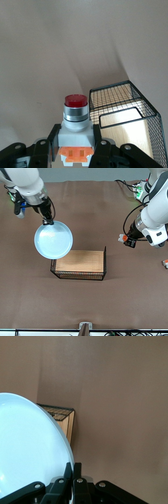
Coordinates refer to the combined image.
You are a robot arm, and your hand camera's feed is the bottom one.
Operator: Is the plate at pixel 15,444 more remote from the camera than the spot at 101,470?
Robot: No
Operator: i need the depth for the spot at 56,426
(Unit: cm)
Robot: 15.6 centimeters
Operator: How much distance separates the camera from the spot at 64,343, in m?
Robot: 0.497 meters
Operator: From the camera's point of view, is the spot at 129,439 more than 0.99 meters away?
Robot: No
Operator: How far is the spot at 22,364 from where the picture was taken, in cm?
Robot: 51.6 centimeters
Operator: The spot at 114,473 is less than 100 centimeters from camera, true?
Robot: Yes
